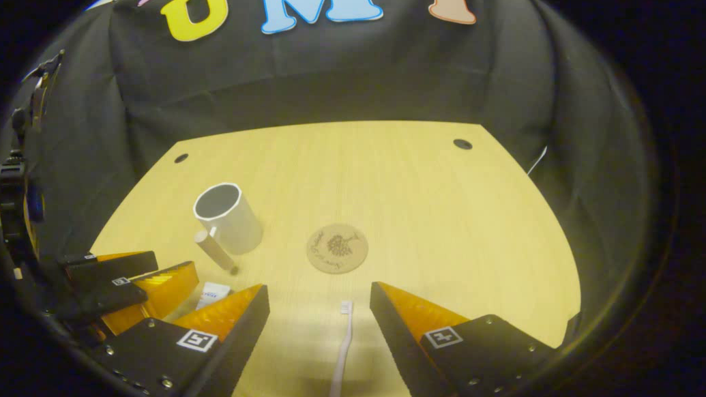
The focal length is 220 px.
The z-distance from the camera to the surface at 275,329 is 8.4 in.
In this photo, of the surface at 247,94 and the surface at 295,318, the one closer to the camera is the surface at 295,318.
Comparing the surface at 263,243 and the surface at 217,56, the more distant object is the surface at 217,56.
Measured from the camera, the surface at 232,47 is 17.5 in away.
Taking depth into account, the surface at 247,94 and the surface at 295,318 are 27.7 in apart.
A string stretched from the surface at 344,107 to the surface at 232,47 would measure 16.9 in.
Relative to the camera, the surface at 344,107 sits at a depth of 23.9 in.
